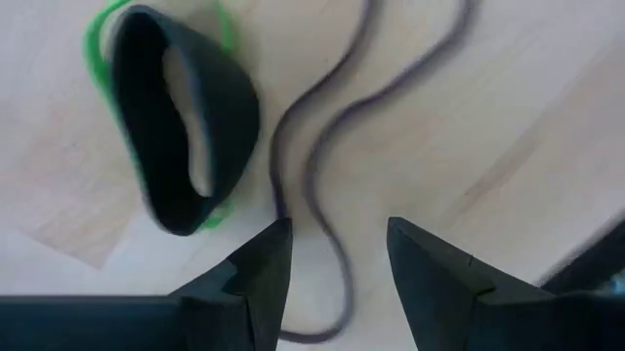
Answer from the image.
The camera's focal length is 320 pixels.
(1) In this picture, how far from the camera is the spot at 186,240?
Options: 11.5cm | 7.2cm
Solution: 11.5cm
(2) Let me know whether the spot at 389,170 is farther from the camera than 20cm.
Options: No | Yes
Solution: No
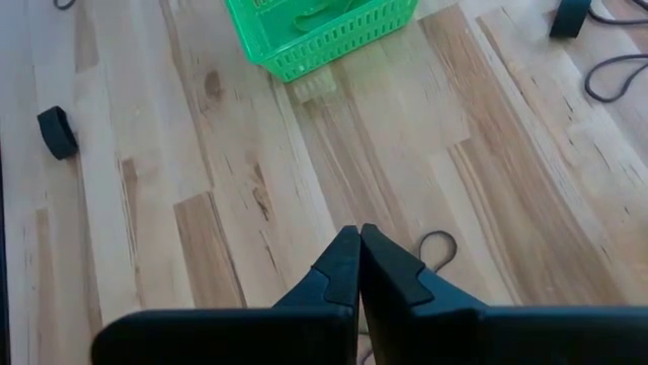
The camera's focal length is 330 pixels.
(3) In this picture, how far from the camera is the spot at 599,73?
Options: 17.4cm | 25.0cm
Solution: 25.0cm
(4) Let me know whether the green basket near 319,35 is farther from the camera than 10cm.
Options: No | Yes
Solution: Yes
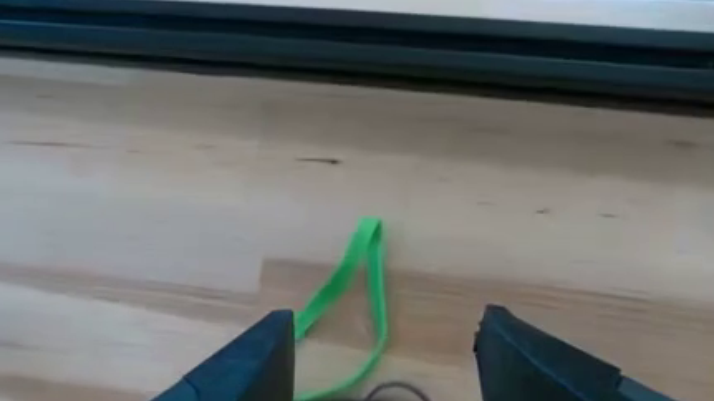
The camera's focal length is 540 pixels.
(5) In this picture, how far from the camera is the spot at 86,383?
Options: 12.6cm | 19.6cm
Solution: 19.6cm
(6) Let me know whether the spot at 257,27 is farther from the camera than 40cm.
Options: No | Yes
Solution: No
